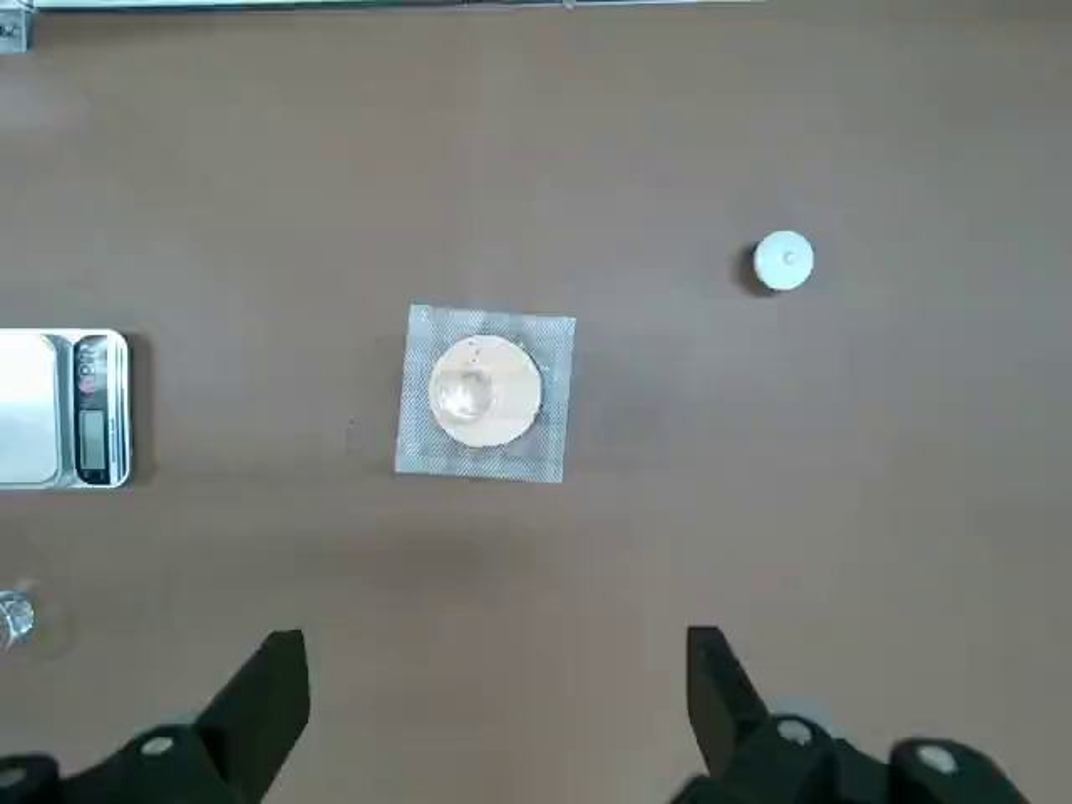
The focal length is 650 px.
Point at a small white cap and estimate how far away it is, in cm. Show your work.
Location: (784, 262)
Opposite edges: (752, 260), (813, 260)
Apparent size = 813 - 752 = 61 px
Physical size: about 5.2 cm
Distance from the camera = focal length * physical size / apparent size = 650 * 5.2 / 61 = 55.4 cm
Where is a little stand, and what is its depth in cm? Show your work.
Location: (486, 392)
Opposite edges: (427, 391), (541, 391)
Apparent size = 541 - 427 = 114 px
Physical size: about 8.4 cm
Distance from the camera = focal length * physical size / apparent size = 650 * 8.4 / 114 = 47.9 cm
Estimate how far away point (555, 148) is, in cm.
59.7
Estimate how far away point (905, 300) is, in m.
0.59
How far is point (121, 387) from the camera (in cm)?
59.5
